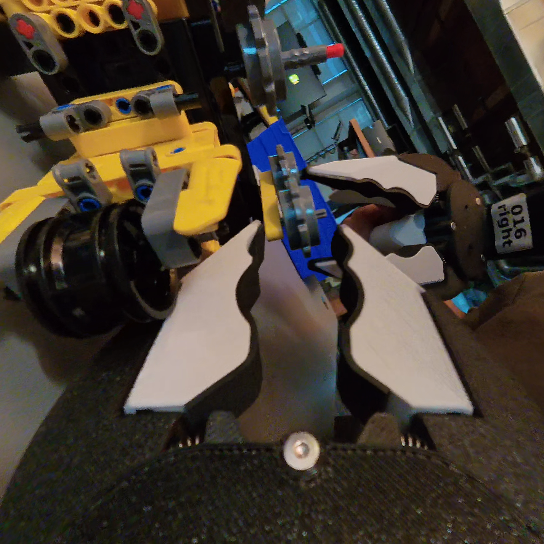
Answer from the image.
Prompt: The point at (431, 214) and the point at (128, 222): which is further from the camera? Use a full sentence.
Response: Between the point at (128, 222) and the point at (431, 214), the one that lies farther from the camera is the point at (431, 214).

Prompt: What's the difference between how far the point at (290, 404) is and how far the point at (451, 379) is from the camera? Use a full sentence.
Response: The additional distance from the camera to the point at (290, 404), beyond the point at (451, 379), is 18.9 centimetres.

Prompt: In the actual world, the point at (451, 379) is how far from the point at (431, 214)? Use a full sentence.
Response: distance from the point at (451, 379) to the point at (431, 214) is roughly 17.7 centimetres

